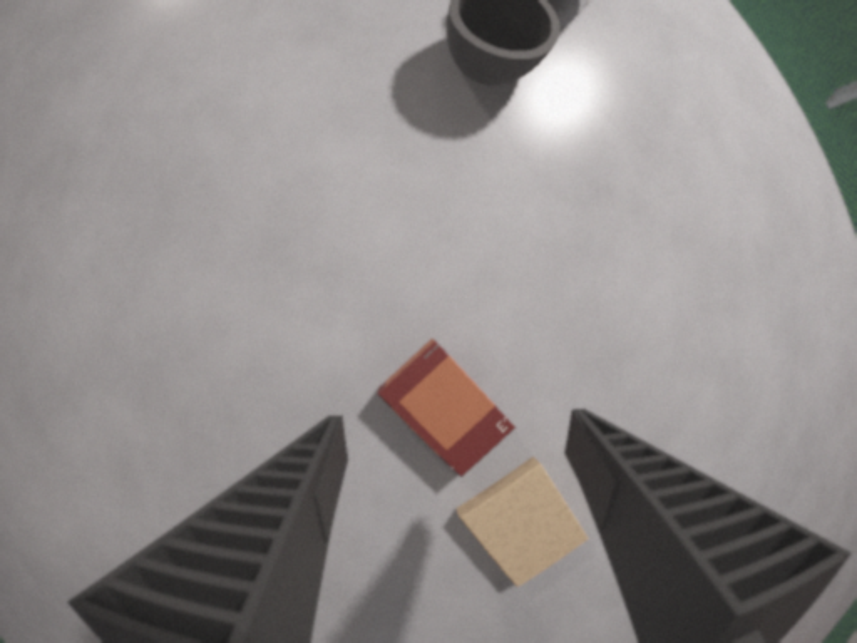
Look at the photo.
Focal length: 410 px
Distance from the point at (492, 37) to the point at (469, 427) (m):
0.202 m
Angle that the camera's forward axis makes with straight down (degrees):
6°
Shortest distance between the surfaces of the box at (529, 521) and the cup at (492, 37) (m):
0.186 m
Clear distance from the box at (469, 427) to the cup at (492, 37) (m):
0.127 m
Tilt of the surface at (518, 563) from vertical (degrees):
90°
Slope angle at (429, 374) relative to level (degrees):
0°
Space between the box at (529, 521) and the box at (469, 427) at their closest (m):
0.020 m
